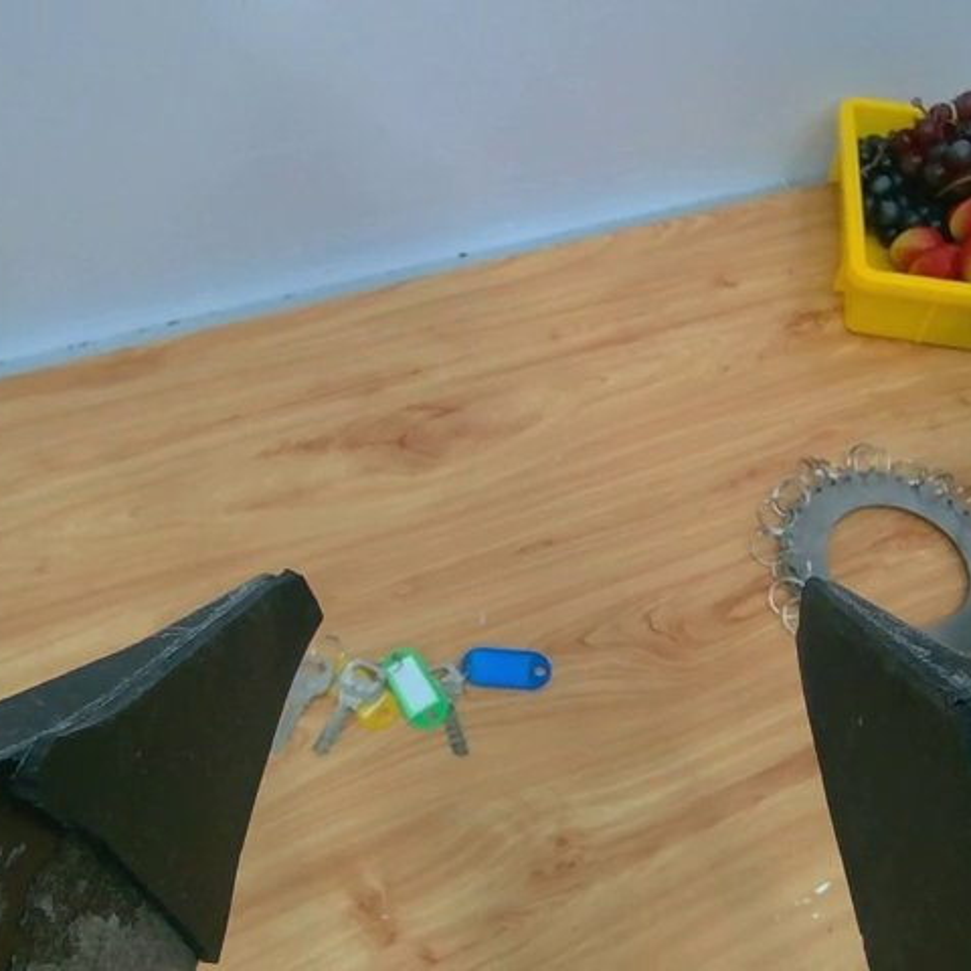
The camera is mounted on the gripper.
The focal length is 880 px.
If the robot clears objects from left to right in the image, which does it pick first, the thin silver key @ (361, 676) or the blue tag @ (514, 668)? the thin silver key
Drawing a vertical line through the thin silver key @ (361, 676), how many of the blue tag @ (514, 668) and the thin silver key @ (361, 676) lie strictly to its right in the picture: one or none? one
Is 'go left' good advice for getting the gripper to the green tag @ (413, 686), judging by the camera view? yes
